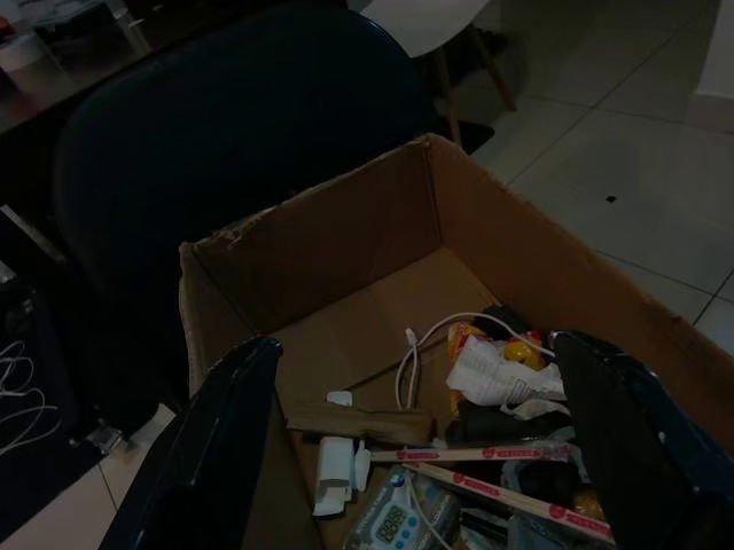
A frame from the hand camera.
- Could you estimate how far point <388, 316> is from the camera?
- 57.4 cm
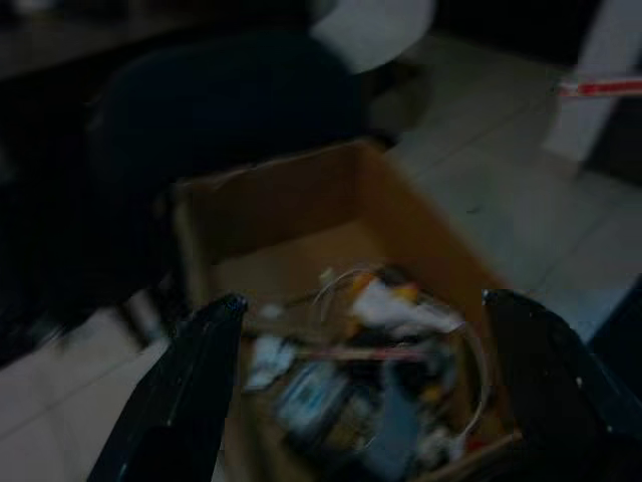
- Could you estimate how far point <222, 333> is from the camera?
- 9.1 cm
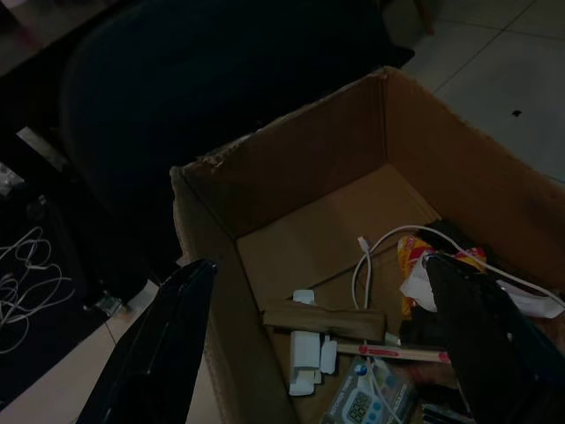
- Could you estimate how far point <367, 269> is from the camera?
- 47.1 cm
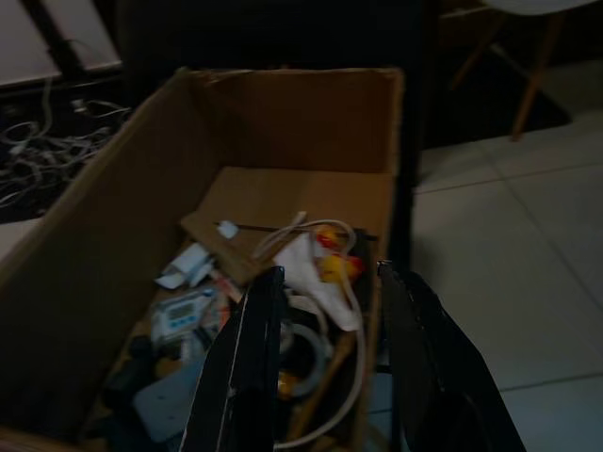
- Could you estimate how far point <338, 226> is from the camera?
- 52.3 cm
